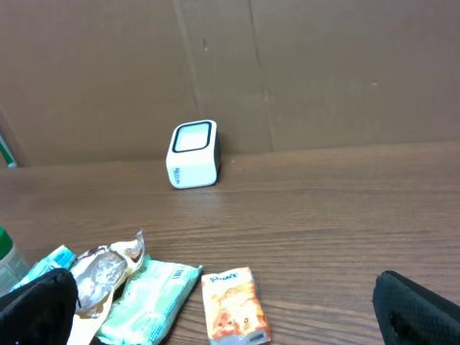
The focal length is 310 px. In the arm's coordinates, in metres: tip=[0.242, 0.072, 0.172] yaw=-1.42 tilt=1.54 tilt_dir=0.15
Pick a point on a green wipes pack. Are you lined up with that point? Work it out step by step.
Green wipes pack: at (137, 324)
Spot straight below the gripper: below the image
Error right in the image ≈ -0.114 m
Error up in the image ≈ 0.120 m
Image right, in the arm's axes = (cos(yaw), sin(yaw)) = (cos(-1.42), sin(-1.42)) = (0.150, -0.989)
Image up, in the arm's axes = (-sin(yaw), cos(yaw)) = (0.989, 0.150)
Move = error right × image right + error up × image up = -0.114 × (0.150, -0.989) + 0.120 × (0.989, 0.150) = (0.102, 0.131) m
New position = tip + move = (0.242, 0.072) + (0.102, 0.131) = (0.344, 0.203) m
Length of the move = √(0.102² + 0.131²) = 0.166 m
Lined up (within 0.02 m)? 0.166 ≥ 0.02, so no
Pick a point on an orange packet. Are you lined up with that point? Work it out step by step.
Orange packet: at (237, 324)
Spot straight below the gripper: below the image
Error right in the image ≈ -0.024 m
Error up in the image ≈ 0.108 m
Image right, in the arm's axes = (cos(yaw), sin(yaw)) = (cos(-1.42), sin(-1.42)) = (0.150, -0.989)
Image up, in the arm's axes = (-sin(yaw), cos(yaw)) = (0.989, 0.150)
Move = error right × image right + error up × image up = -0.024 × (0.150, -0.989) + 0.108 × (0.989, 0.150) = (0.103, 0.040) m
New position = tip + move = (0.242, 0.072) + (0.103, 0.040) = (0.345, 0.112) m
Length of the move = √(0.103² + 0.040²) = 0.110 m
Lined up (within 0.02 m)? 0.110 ≥ 0.02, so no
